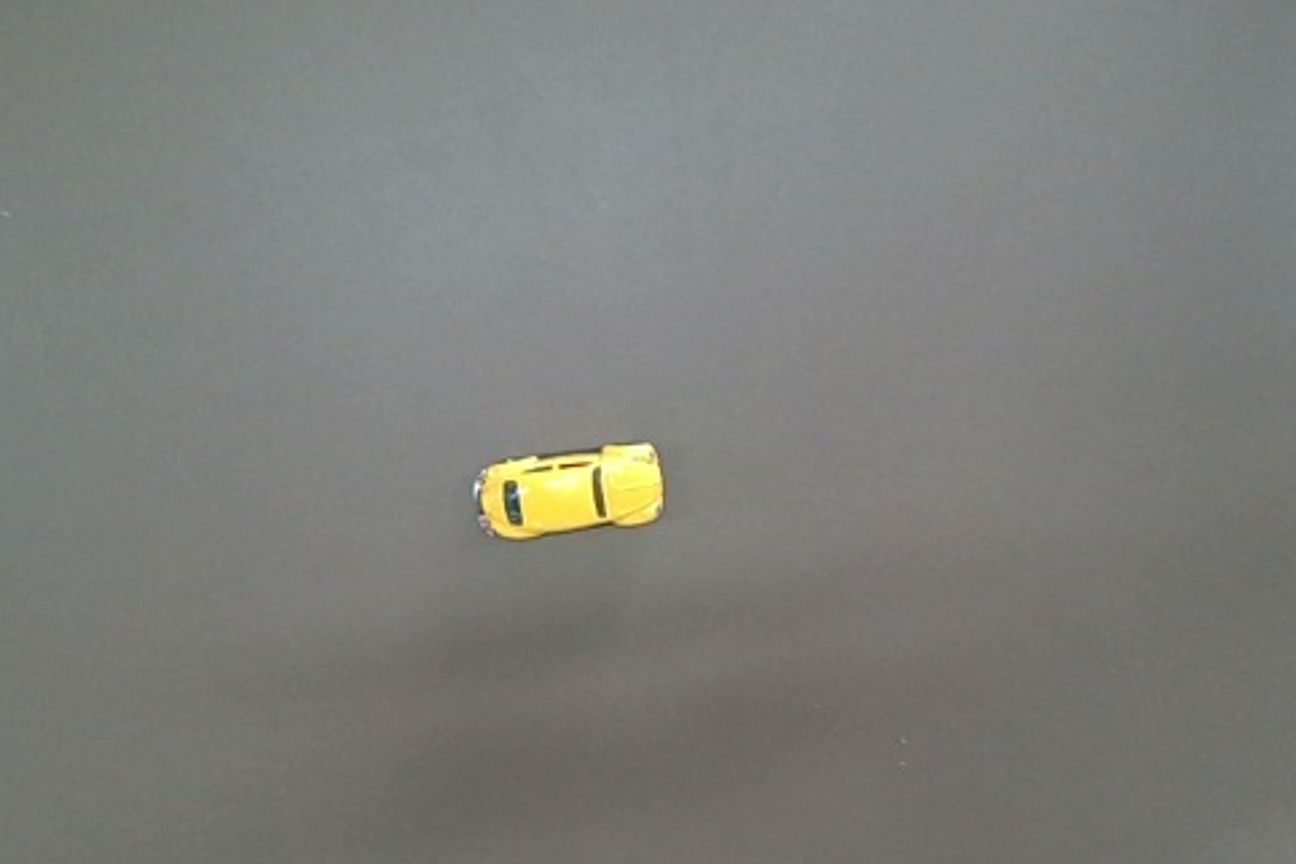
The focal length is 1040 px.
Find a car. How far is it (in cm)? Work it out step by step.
Location: (570, 492)
Edge pixels: (480, 504), (663, 481)
Span in the image = sqrt((663 - 480)^2 + (504 - 481)^2) = 184 px
Physical span ≈ 10.7 cm
Distance from the camera = focal length * physical span / span in the image = 1040 * 10.7 / 184 = 60.5 cm
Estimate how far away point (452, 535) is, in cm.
62.9
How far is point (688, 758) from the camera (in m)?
0.660
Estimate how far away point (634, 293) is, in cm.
61.0
